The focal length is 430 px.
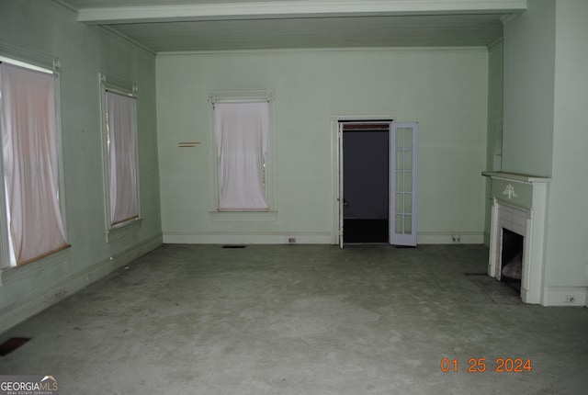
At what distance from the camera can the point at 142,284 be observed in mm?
5316

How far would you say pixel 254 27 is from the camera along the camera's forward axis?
5996 mm

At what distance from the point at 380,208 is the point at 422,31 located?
16.8 feet

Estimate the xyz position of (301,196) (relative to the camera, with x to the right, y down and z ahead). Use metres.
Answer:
(0.14, -0.02, 7.55)

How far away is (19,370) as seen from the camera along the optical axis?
10.5ft

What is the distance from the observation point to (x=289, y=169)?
752 centimetres

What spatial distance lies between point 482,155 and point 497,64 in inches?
58.5

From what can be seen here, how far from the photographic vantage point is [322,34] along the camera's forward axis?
6379mm

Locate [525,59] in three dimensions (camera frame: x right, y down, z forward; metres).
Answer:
(2.60, -1.56, 4.86)

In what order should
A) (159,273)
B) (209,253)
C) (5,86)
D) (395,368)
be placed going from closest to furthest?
1. (395,368)
2. (5,86)
3. (159,273)
4. (209,253)

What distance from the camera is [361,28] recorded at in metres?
6.13

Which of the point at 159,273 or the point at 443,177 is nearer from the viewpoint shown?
the point at 159,273

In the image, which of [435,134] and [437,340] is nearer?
[437,340]

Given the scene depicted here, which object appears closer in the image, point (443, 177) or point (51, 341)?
point (51, 341)

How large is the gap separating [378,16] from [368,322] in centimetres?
384

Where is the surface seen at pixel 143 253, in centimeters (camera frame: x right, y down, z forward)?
(-239, 90, 685)

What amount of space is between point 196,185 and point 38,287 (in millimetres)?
3576

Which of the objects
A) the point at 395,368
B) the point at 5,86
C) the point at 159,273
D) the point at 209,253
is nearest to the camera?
the point at 395,368

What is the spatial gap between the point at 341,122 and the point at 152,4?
355 cm

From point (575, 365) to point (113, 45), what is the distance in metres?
6.34

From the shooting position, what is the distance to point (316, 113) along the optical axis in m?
7.41

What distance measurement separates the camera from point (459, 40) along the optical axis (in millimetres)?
6797

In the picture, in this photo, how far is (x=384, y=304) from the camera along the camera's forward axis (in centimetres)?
454
